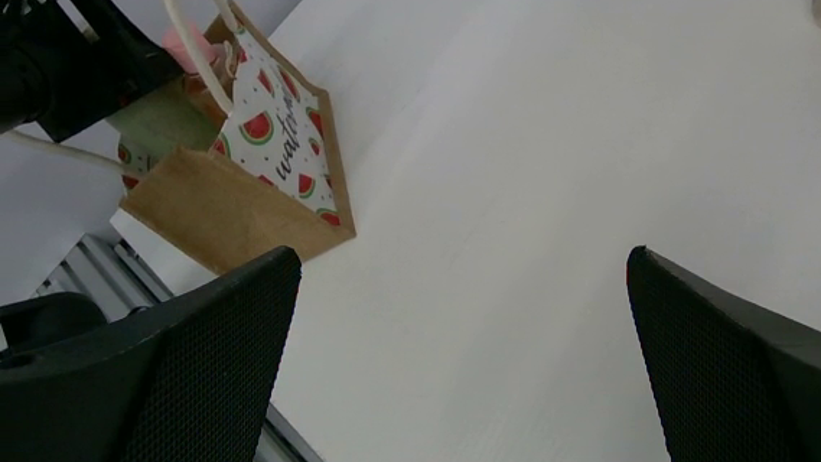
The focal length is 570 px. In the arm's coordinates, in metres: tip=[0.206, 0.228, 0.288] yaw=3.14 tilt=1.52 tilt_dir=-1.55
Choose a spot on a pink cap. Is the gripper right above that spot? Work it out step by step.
Pink cap: pixel (170, 42)
Spot straight below the gripper: (646, 449)
Gap right in the image ≈ -0.288 m
Gap up in the image ≈ 0.291 m
Image right, in the arm's axes = (cos(yaw), sin(yaw)) = (cos(3.14), sin(3.14)) = (-1.000, 0.002)
Image up, in the arm's axes = (-sin(yaw), cos(yaw)) = (-0.002, -1.000)
Move = gap right × image right + gap up × image up = -0.288 × (-1.000, 0.002) + 0.291 × (-0.002, -1.000) = (0.287, -0.292) m
Goal = tip + move = (0.206, 0.228) + (0.287, -0.292) = (0.493, -0.064) m
Distance to move = √(0.287² + (-0.292)²) = 0.409 m
Lined up (within 0.02 m)? 0.409 ≥ 0.02, so no
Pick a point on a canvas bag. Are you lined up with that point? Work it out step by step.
Canvas bag: pixel (267, 189)
Spot straight below the gripper: (646, 449)
Gap right in the image ≈ -0.252 m
Gap up in the image ≈ 0.201 m
Image right, in the arm's axes = (cos(yaw), sin(yaw)) = (cos(3.14), sin(3.14)) = (-1.000, 0.002)
Image up, in the arm's axes = (-sin(yaw), cos(yaw)) = (-0.002, -1.000)
Move = gap right × image right + gap up × image up = -0.252 × (-1.000, 0.002) + 0.201 × (-0.002, -1.000) = (0.252, -0.202) m
Goal = tip + move = (0.206, 0.228) + (0.252, -0.202) = (0.458, 0.026) m
Distance to move = √(0.252² + (-0.202)²) = 0.323 m
Lined up (within 0.02 m)? 0.323 ≥ 0.02, so no
